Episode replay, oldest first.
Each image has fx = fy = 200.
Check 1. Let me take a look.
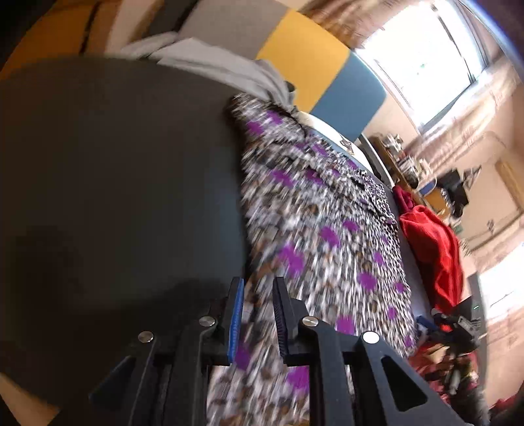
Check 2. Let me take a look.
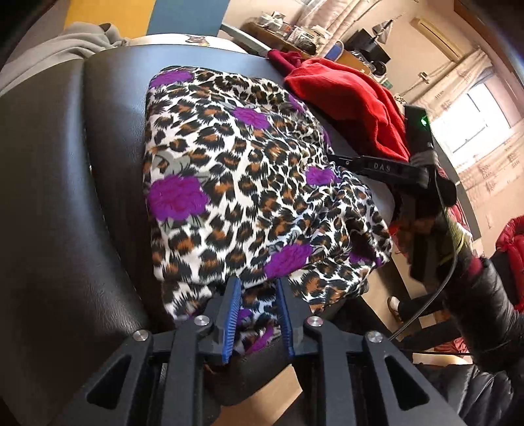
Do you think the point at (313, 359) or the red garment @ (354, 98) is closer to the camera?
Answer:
the point at (313, 359)
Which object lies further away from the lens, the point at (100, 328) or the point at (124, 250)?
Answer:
the point at (124, 250)
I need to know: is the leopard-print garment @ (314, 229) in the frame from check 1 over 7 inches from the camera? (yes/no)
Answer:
yes
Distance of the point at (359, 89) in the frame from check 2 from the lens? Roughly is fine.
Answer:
~12 inches
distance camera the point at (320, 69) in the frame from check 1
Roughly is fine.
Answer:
~28 inches
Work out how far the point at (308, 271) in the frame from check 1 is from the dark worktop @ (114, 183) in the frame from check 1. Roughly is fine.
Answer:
~8 inches
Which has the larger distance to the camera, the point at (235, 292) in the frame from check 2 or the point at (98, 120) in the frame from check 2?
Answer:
the point at (98, 120) in the frame from check 2
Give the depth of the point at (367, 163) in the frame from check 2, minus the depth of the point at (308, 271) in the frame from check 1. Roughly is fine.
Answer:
-2 inches
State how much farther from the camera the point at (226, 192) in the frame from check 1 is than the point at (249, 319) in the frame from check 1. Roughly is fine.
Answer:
~3 inches
